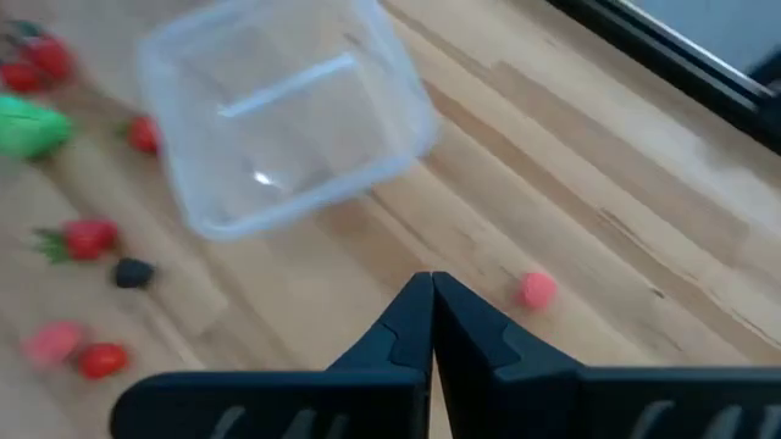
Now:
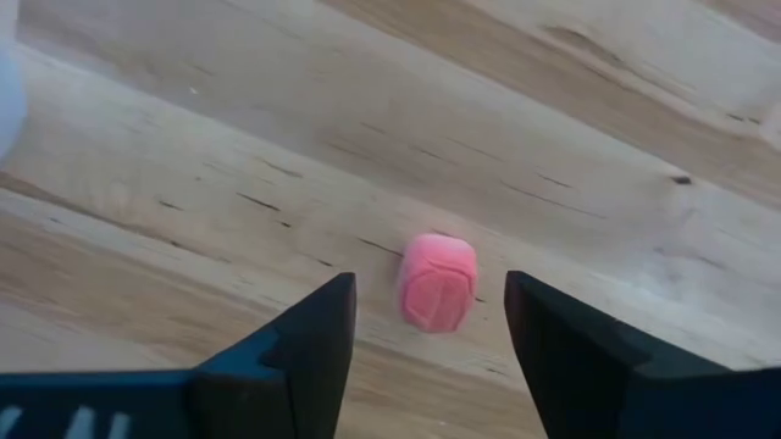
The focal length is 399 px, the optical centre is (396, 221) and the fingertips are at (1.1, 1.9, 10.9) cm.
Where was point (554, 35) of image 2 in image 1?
[606, 214]
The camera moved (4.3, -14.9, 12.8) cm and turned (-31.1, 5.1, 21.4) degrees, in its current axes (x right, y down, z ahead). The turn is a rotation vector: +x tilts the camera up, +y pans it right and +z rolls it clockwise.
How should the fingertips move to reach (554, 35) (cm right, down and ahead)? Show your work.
In image 1: (606, 214)
Lens distortion: small
With the camera's turn undone = (606, 214) rotated by (31.1, -5.1, -21.4) degrees = (540, -111)
Disparity in y = -111 - 35 = -146 px
Pixels from centre = -111 - 221 = -332 px
Depth = (focal length * move down - pixels from centre * move ahead) / disparity = (399 * (-14.9) - (-332) * 12.8) / (-146) = (-5945.1 - (-4249.6)) / (-146) = -1695.5 / (-146) = 11.6 cm
Right of the camera = (x - centre x) * depth / focal length = (554 - 396) * 11.6 / 399 = 4.6 cm
Down from the camera = (y - centre y) * depth / focal length = (35 - 221) * 11.6 / 399 = -5.4 cm
Offset = (right, down, depth) - fingertips = (4.6, -5.4, 11.6) - (1.1, 1.9, 10.9) = (3.5, -7.3, 0.7) cm
Would the fingertips close on that exact spot? no
